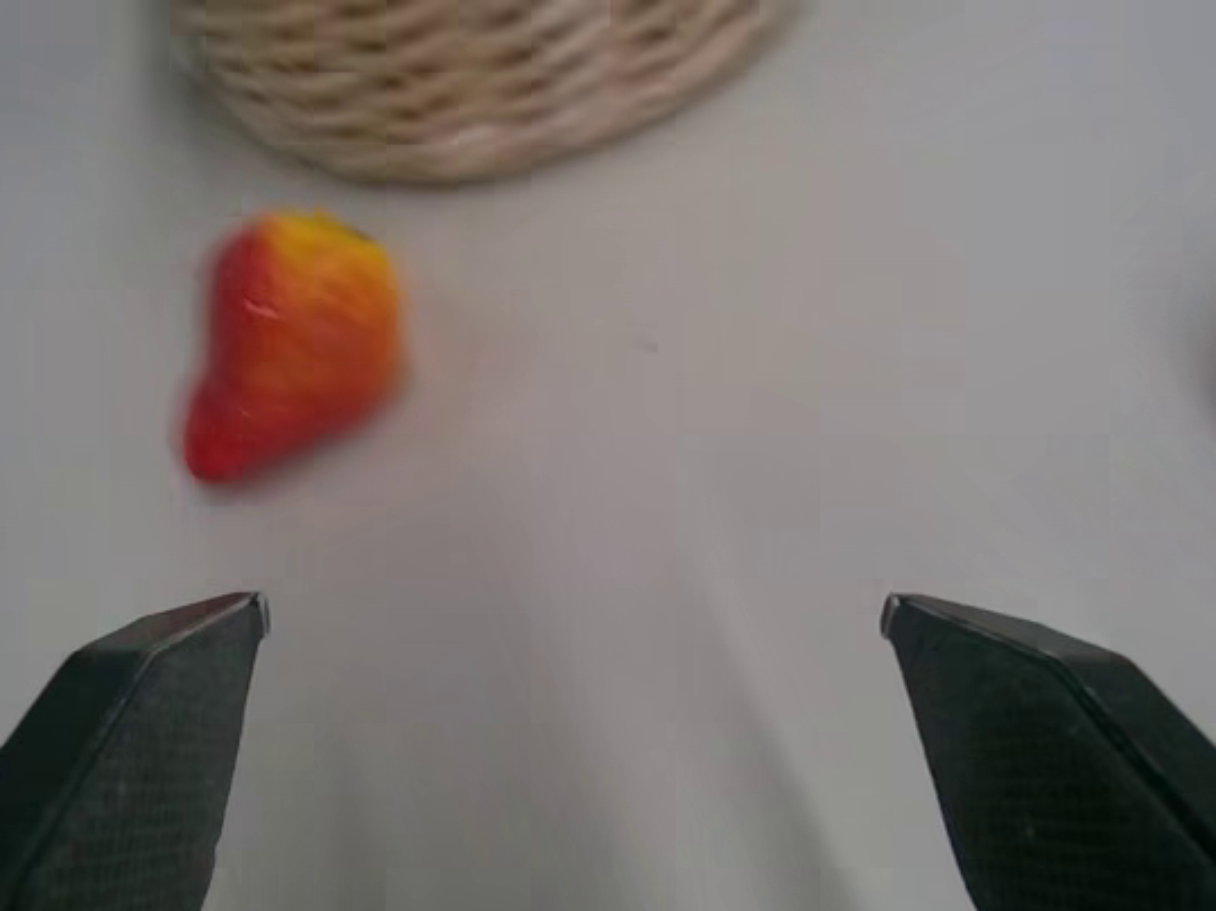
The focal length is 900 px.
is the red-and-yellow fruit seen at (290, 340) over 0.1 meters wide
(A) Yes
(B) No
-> (B)
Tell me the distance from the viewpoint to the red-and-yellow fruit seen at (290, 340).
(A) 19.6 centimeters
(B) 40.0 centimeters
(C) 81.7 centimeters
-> (A)
